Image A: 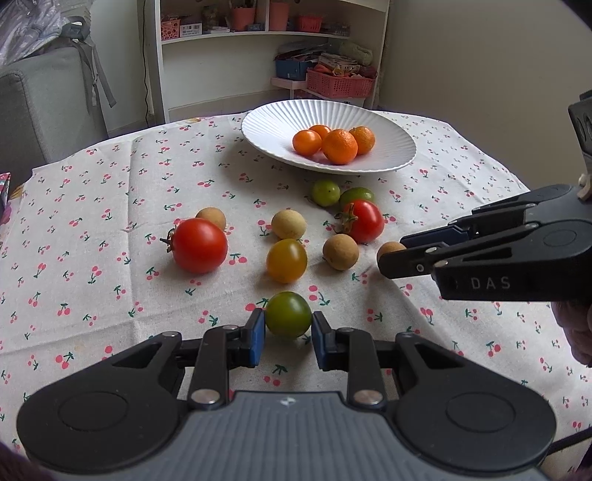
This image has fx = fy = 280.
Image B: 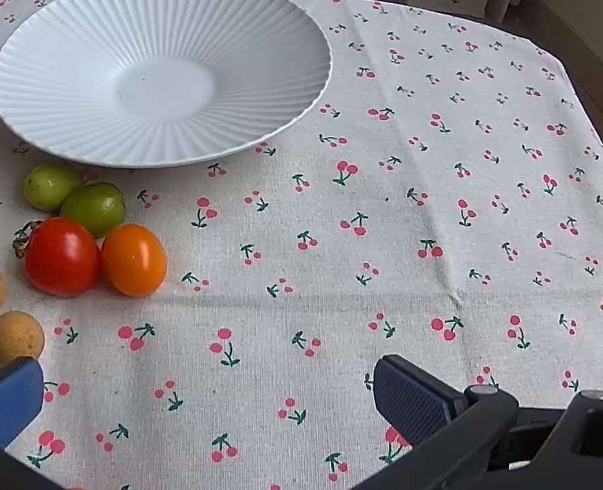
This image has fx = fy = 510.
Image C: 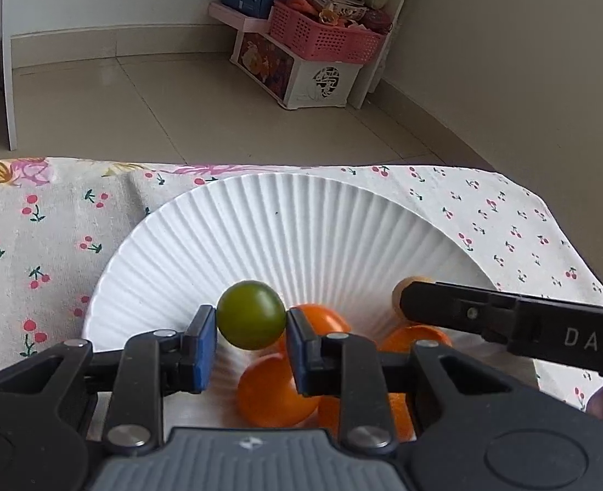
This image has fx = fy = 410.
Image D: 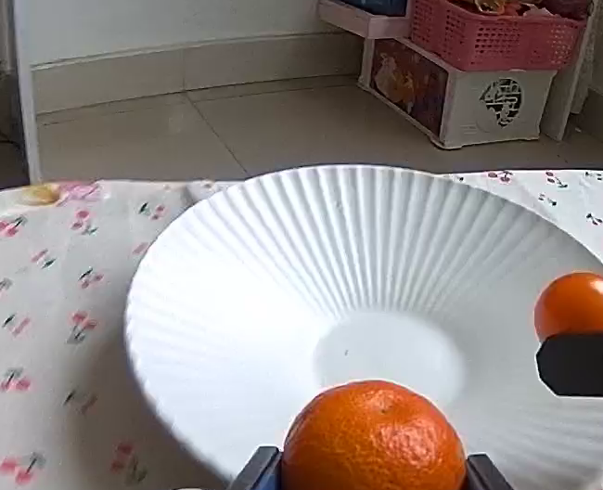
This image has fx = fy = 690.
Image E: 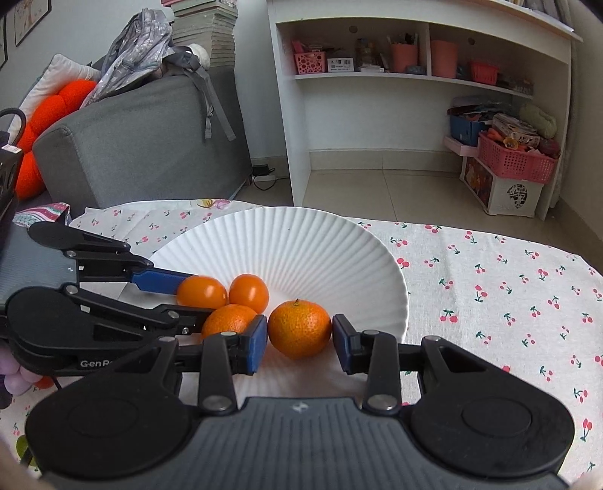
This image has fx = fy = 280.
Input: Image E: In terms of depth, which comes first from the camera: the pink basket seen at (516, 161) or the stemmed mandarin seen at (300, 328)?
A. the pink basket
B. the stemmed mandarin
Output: B
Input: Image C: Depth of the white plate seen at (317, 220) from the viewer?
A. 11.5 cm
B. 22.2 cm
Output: B
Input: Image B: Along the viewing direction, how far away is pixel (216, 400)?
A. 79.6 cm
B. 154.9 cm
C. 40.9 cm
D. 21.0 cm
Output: D
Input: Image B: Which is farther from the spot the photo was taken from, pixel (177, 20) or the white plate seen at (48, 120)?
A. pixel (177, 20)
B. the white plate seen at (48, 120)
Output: A
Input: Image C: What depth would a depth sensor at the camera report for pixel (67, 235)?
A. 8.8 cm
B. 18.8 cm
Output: B
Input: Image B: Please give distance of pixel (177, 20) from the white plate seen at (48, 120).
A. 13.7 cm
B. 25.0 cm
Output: A
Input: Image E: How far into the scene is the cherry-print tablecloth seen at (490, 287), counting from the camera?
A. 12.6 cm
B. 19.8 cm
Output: B
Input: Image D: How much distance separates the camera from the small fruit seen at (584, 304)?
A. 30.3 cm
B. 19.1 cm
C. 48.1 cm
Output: B
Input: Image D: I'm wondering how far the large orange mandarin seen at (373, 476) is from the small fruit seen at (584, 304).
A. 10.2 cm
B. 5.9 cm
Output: A
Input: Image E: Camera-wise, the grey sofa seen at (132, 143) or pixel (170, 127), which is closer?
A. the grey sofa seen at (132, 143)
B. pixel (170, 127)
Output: A
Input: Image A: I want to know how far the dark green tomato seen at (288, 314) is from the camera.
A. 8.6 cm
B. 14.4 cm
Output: B
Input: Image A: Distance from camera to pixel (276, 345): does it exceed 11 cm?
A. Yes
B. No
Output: A
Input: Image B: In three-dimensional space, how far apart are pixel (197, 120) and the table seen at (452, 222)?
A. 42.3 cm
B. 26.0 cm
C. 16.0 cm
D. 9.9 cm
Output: C
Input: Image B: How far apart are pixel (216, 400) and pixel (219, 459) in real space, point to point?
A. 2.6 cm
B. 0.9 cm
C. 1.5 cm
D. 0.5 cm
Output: A
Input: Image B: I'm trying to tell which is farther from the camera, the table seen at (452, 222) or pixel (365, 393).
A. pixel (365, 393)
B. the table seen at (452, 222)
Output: B
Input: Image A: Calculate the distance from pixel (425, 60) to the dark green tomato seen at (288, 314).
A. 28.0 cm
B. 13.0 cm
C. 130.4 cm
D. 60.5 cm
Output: C
